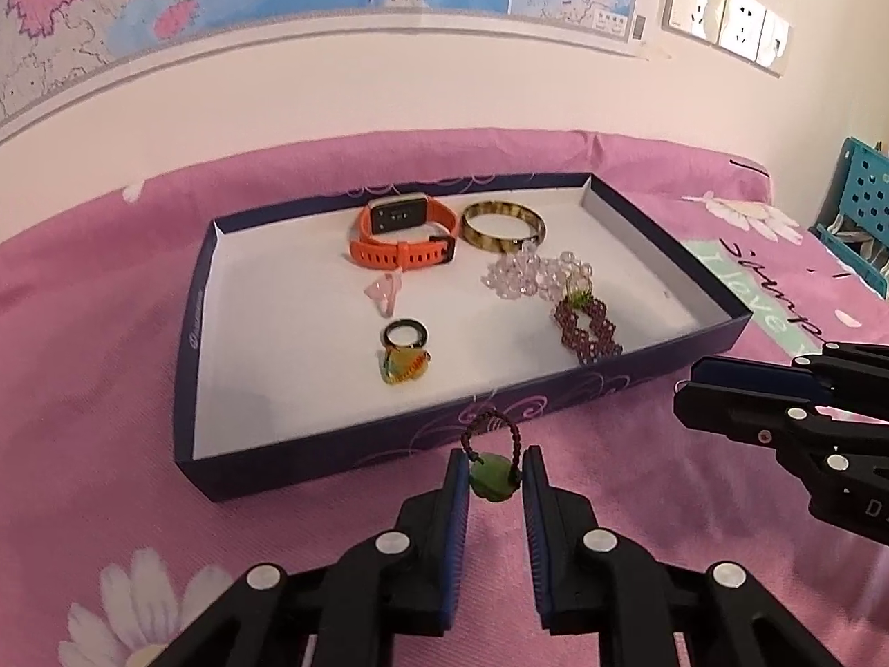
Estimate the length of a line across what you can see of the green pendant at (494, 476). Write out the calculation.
Real size ≈ 1.5 cm
Edges: (494, 454), (494, 502)
Size in pixels = 502 − 454 = 48 px
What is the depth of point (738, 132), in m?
0.466
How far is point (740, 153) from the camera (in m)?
0.497
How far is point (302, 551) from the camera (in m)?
0.134
